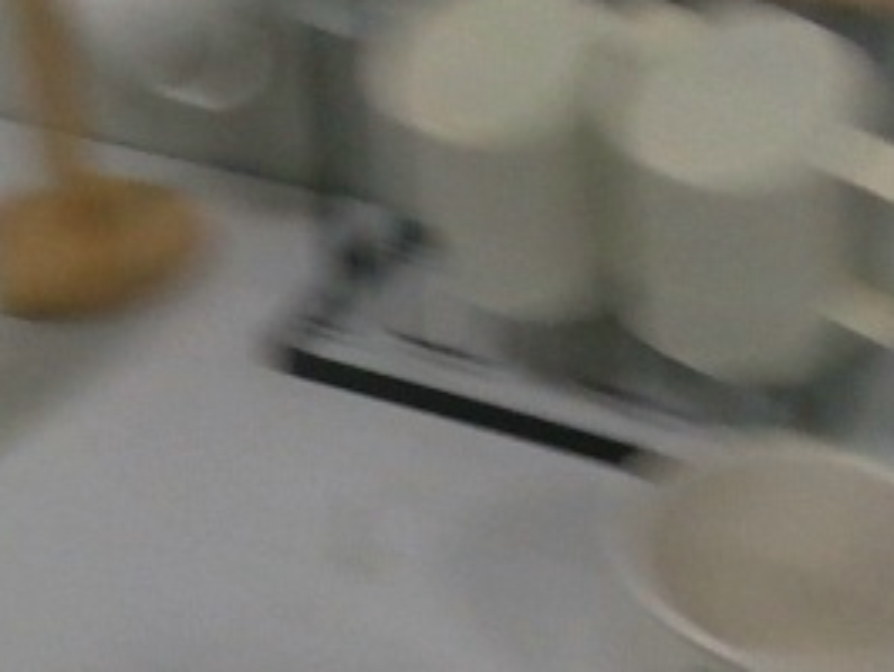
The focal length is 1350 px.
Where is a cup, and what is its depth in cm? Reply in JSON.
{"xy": [743, 143], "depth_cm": 40.0}
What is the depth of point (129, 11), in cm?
55.4
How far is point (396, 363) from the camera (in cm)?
57.7
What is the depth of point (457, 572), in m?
0.479
